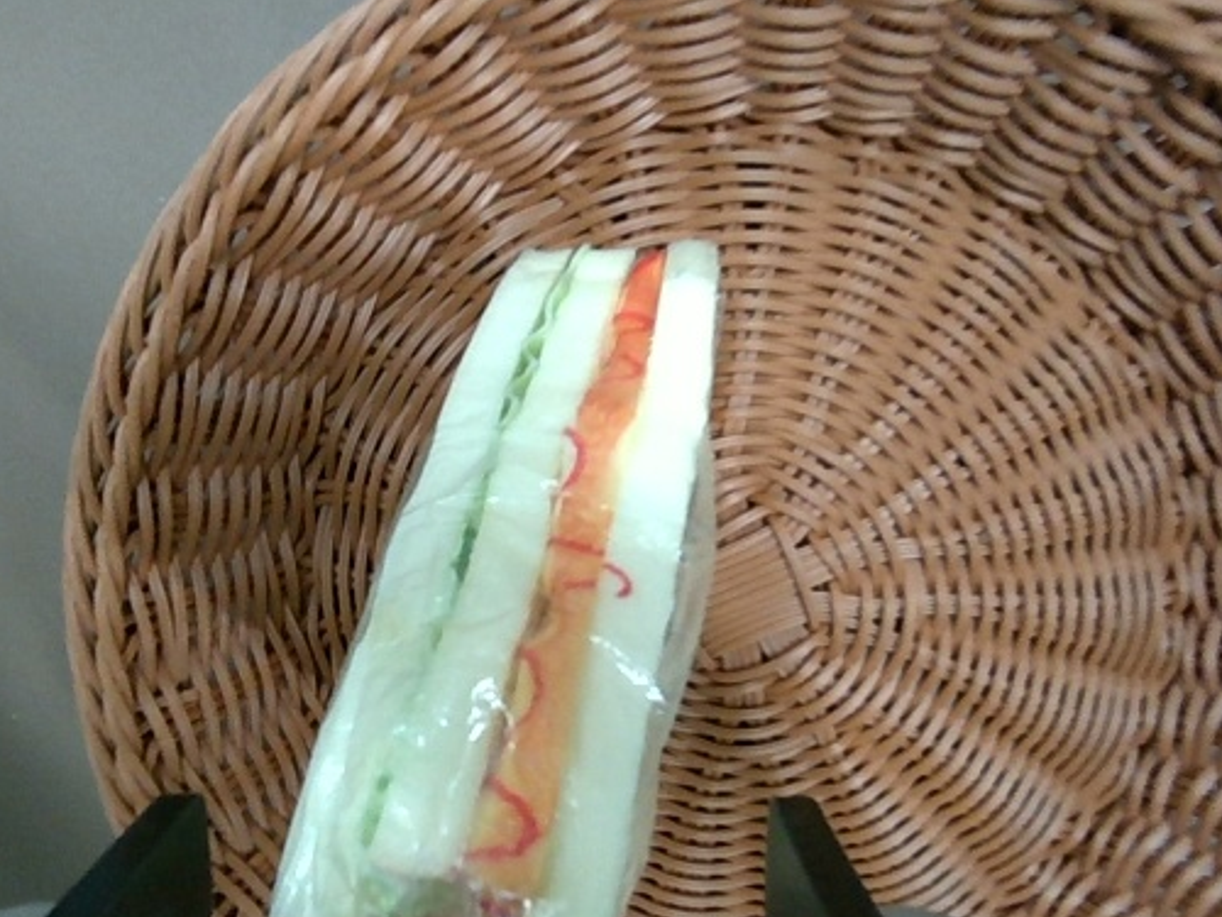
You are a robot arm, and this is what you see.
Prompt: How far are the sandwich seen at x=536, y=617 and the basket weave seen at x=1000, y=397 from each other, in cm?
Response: 13.3 cm.

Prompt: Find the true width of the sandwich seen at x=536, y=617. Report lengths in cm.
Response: 5.4 cm.

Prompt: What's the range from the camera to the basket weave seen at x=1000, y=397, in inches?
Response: 8.6 in.

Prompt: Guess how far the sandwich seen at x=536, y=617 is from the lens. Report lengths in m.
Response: 0.149 m.

